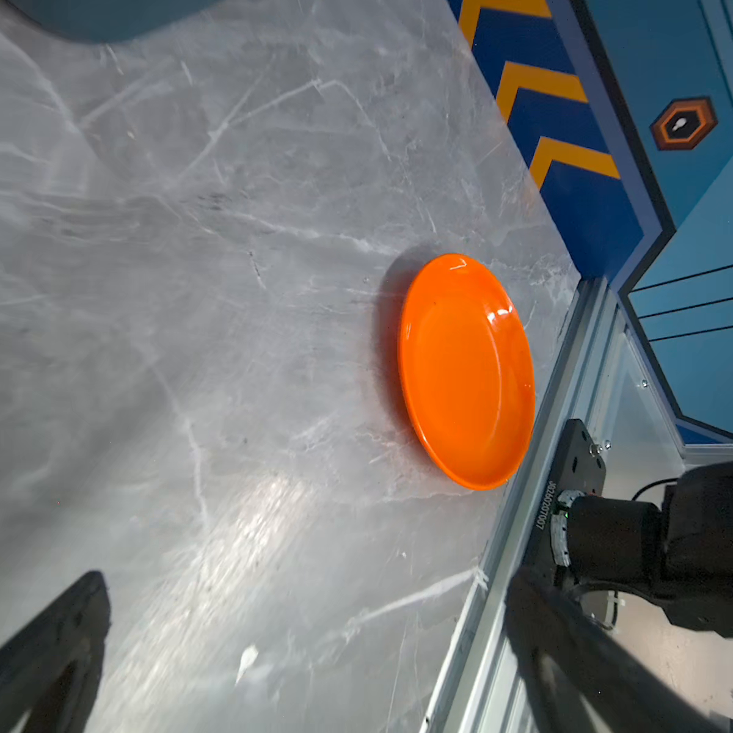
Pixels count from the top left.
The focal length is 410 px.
Ignoring sideways offset, the orange plate @ (465, 360) is ahead of the fingertips along the gripper's pointing direction by 0.203 metres.
The horizontal offset in the image from the tool tip to the orange plate @ (465, 360) is 0.112 metres to the right.
